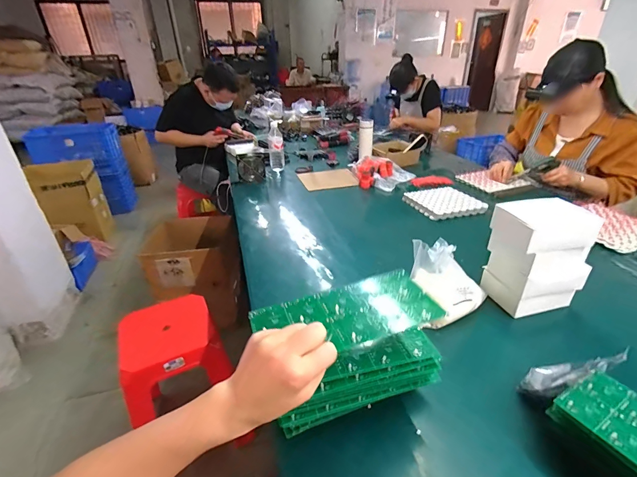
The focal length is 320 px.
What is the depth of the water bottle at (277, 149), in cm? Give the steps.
Opposite edges: (274, 120), (278, 172)
True span ≈ 25.1 cm
Span in the image = √((278 − 274)² + (172 − 120)²) = 52 px
Depth = focal length × true span ÷ span in the image = 320 × 25.1 ÷ 52 = 154.5 cm
